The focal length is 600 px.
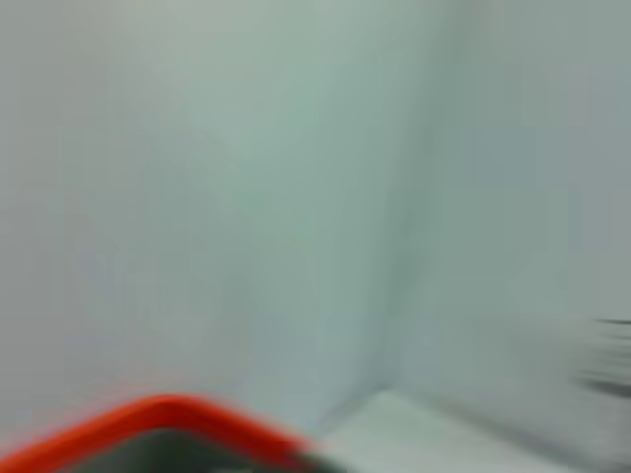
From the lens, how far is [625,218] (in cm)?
71.6

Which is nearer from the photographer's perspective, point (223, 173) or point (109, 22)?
point (109, 22)

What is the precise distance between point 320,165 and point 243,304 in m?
0.153

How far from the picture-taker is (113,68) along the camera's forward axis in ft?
1.155

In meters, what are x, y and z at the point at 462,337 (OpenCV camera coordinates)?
(0.214, 0.135, 0.840)

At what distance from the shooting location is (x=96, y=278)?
39.1 cm

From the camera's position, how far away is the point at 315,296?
0.648 m

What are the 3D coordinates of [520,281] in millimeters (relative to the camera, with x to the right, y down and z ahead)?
(276, 53, 789)

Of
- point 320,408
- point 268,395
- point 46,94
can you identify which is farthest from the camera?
point 320,408

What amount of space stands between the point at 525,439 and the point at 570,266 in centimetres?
24.5

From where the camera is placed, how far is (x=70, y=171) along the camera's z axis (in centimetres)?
35.2

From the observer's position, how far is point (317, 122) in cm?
54.8

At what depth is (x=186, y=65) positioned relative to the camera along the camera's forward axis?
39.7 cm

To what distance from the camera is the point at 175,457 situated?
461 mm

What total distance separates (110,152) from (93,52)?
0.196ft

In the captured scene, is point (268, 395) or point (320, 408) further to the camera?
point (320, 408)

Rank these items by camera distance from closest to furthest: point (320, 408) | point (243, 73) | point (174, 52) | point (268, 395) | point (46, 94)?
point (46, 94) → point (174, 52) → point (243, 73) → point (268, 395) → point (320, 408)

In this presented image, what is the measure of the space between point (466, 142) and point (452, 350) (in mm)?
290

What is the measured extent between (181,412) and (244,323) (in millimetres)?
114

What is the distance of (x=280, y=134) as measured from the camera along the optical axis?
0.507m

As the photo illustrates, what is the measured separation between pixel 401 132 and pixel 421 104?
4.7cm

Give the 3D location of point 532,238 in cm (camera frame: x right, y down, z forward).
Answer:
(28.6, -0.2, 77.2)

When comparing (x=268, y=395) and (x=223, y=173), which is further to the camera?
(x=268, y=395)
